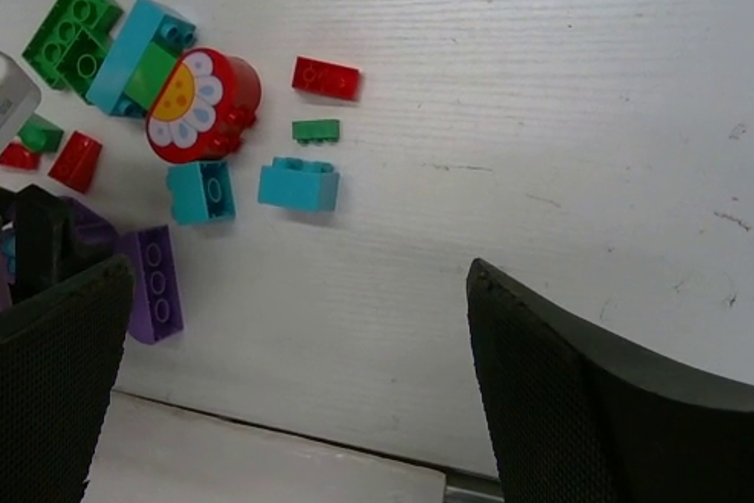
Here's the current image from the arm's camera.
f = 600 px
In the photo, is the green brick seen at (308, 132) right or left of the purple lego seen at (158, 318)?
right
answer left or right: which way must the red rounded lego seen at (208, 101) move to be horizontally centred in the image?
right
Does the red rounded lego seen at (208, 101) stay within the width that fits between gripper fingers opened to 1 in? True or false?
False
